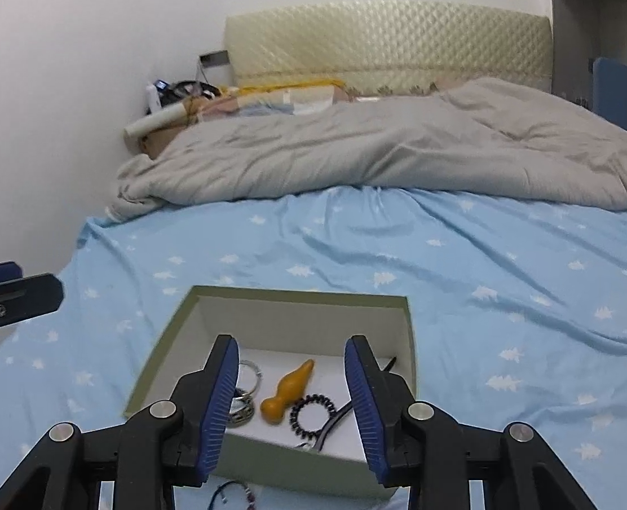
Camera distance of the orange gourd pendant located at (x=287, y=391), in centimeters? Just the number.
36.3
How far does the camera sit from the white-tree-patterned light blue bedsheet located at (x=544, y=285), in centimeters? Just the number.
46.1
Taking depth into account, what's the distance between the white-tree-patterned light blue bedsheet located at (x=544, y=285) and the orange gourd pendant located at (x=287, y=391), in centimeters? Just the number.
41.8
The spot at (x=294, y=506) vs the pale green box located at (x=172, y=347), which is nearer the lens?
spot at (x=294, y=506)
